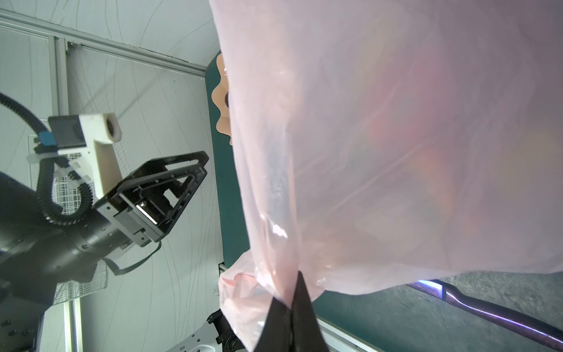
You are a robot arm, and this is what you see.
foreground pick, the spot at pixel [467, 335] vs the spot at pixel [57, 311] - the spot at pixel [467, 335]
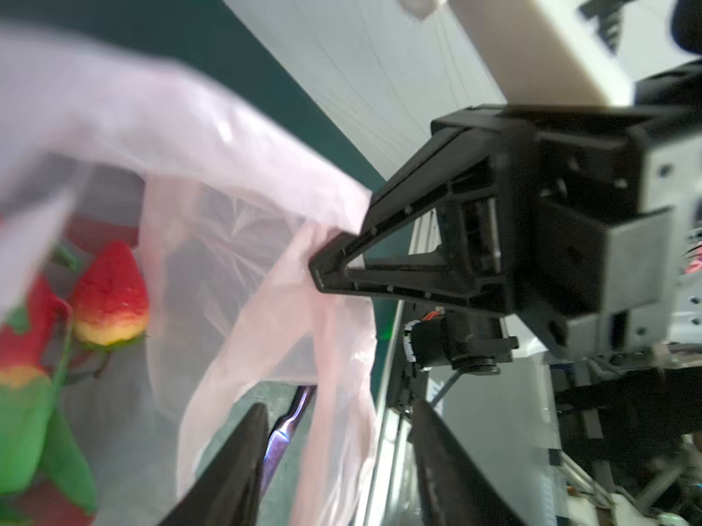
foreground pick, the red toy strawberry at [112, 296] vs the spot at pixel [157, 433] - the red toy strawberry at [112, 296]
